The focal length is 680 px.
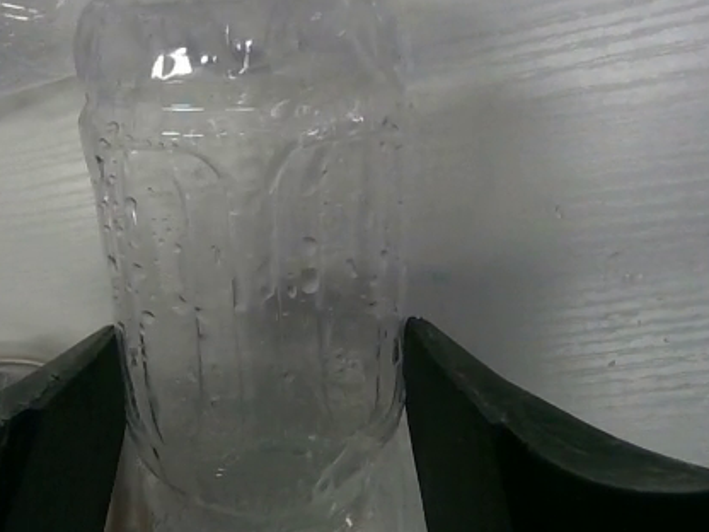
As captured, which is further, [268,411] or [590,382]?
[590,382]

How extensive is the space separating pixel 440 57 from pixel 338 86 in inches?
2.03

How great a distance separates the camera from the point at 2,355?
0.209 metres

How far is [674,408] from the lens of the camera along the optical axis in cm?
17.3

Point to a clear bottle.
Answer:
(244, 244)

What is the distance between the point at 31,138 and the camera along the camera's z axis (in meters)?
0.194

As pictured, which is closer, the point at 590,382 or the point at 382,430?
the point at 382,430

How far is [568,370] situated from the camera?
176mm

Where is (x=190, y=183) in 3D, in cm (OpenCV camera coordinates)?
(-3.1, -1.5, 12.3)

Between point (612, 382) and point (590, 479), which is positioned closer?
point (590, 479)

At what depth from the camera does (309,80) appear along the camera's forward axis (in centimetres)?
12.4

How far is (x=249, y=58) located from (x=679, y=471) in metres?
0.093

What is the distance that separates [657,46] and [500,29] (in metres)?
0.035

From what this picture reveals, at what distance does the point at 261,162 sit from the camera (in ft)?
0.405

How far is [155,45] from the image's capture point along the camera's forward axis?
12.1 centimetres

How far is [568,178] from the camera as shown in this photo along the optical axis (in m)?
0.167

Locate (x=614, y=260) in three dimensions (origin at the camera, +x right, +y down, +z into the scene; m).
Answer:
(0.062, -0.002, 0.169)
